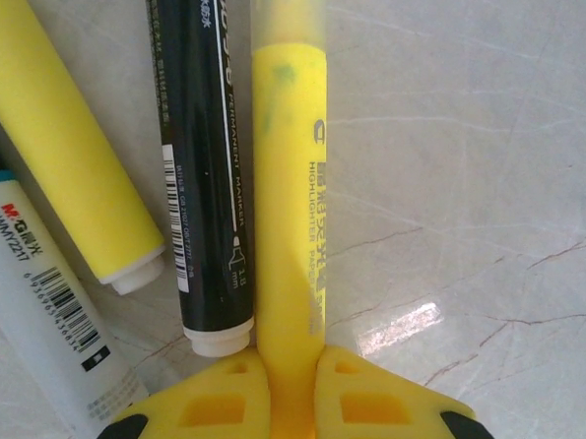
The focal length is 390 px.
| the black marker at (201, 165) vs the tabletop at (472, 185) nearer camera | the black marker |
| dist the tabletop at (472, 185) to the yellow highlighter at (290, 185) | 0.049 metres |
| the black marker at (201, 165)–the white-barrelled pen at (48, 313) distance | 0.042 metres |
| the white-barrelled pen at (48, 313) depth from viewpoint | 0.075 metres |
